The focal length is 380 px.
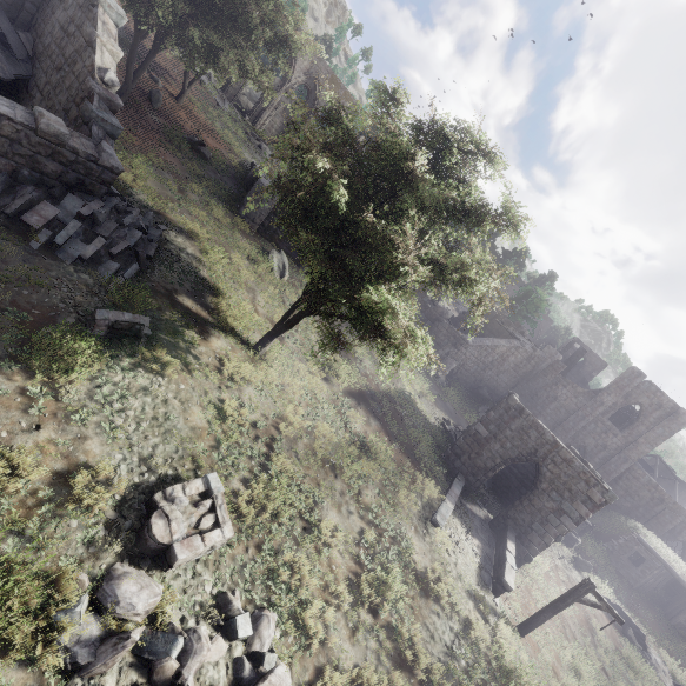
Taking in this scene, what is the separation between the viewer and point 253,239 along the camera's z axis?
70.0 feet

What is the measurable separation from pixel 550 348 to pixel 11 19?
4059 cm

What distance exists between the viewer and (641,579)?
25162 mm

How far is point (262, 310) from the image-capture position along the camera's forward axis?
16725 mm

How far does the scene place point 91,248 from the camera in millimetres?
10580

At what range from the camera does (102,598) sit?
589 centimetres

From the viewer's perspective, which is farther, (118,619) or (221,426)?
(221,426)

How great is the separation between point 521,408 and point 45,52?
23396 mm

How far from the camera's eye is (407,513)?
1313cm

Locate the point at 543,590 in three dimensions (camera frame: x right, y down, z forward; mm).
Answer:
(9917, 12214, 18392)

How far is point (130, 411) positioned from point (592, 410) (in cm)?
3766

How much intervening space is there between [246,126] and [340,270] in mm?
33806

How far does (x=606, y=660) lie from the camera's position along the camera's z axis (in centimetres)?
1783

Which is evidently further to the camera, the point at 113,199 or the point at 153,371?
the point at 113,199

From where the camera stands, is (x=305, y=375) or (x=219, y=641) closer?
(x=219, y=641)

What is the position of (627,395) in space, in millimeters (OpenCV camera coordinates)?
(25504, 4737, 32968)

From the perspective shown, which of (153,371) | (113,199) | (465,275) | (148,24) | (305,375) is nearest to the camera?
(153,371)

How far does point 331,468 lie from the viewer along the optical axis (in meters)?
12.6

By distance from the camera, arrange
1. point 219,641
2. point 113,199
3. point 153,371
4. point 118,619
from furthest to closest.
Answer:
point 113,199, point 153,371, point 219,641, point 118,619

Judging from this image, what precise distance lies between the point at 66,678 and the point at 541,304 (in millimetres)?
50396

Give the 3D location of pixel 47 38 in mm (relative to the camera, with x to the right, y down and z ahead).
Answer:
(-10108, -10458, 13166)

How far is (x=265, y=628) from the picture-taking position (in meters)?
7.14

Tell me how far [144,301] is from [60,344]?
266 cm
